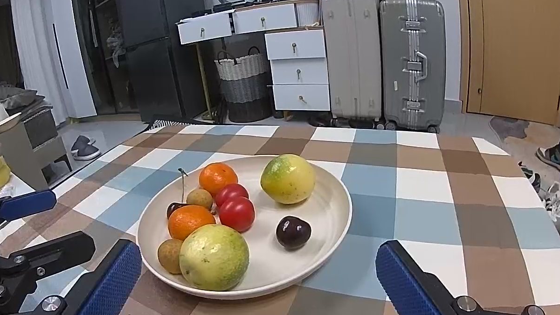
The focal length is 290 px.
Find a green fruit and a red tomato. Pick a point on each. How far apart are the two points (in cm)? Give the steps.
Green fruit: pixel (215, 256), depth: about 20.0 cm
Red tomato: pixel (236, 212), depth: about 27.7 cm
Offset across the image: about 2.2 cm
Depth offset = 27.7 - 20.0 = 7.7 cm
Straight-line distance = sqrt(offset across the image^2 + depth offset^2) = sqrt(2.2^2 + 7.7^2) = 8.0 cm
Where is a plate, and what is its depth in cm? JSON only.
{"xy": [274, 269], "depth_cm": 24.0}
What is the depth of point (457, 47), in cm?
165.5
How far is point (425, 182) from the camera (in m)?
0.321
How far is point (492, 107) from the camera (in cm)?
170.4
